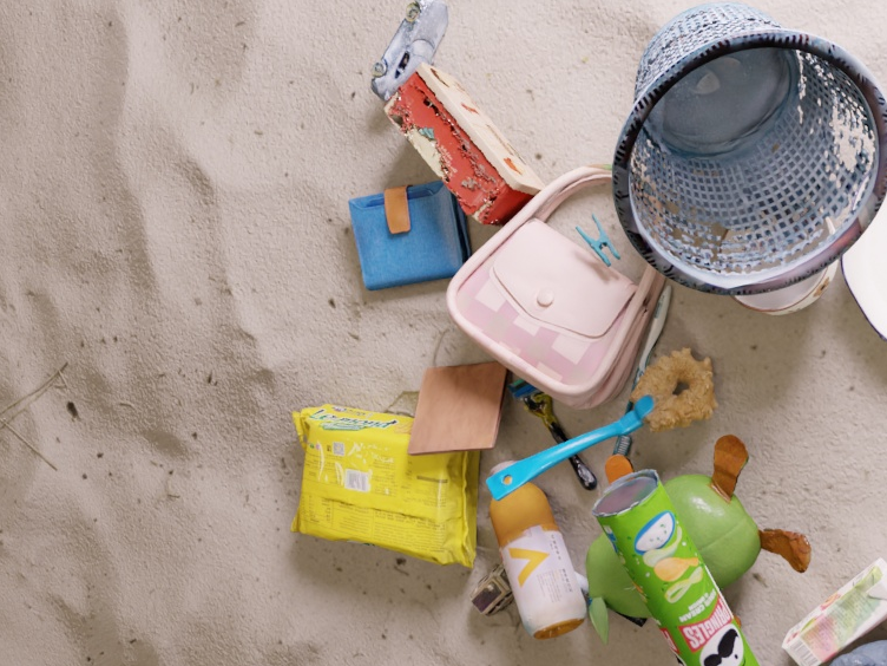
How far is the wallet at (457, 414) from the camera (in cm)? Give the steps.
Edges: (415, 408), (501, 408)
Actual size ~ 9.1 cm
Size in the image = 501 - 415 = 86 px
Focal length ~ 1080 px
Distance from the camera = focal length * actual size / size in the image = 1080 * 9.1 / 86 = 114.3 cm
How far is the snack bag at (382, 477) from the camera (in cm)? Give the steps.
Edges: (300, 483), (479, 483)
Actual size ~ 20.2 cm
Size in the image = 479 - 300 = 179 px
Distance from the camera = focal length * actual size / size in the image = 1080 * 20.2 / 179 = 121.9 cm
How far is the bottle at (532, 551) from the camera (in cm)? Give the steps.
Edges: (511, 492), (565, 634)
Actual size ~ 16.0 cm
Size in the image = sqrt((565 - 511)**2 + (634 - 492)**2) = 152 px
Distance from the camera = focal length * actual size / size in the image = 1080 * 16.0 / 152 = 113.7 cm
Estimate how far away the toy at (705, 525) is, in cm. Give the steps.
Edges: (589, 616), (808, 541)
Actual size ~ 23.1 cm
Size in the image = sqrt((808 - 589)**2 + (616 - 541)**2) = 231 px
Distance from the camera = focal length * actual size / size in the image = 1080 * 23.1 / 231 = 108.0 cm
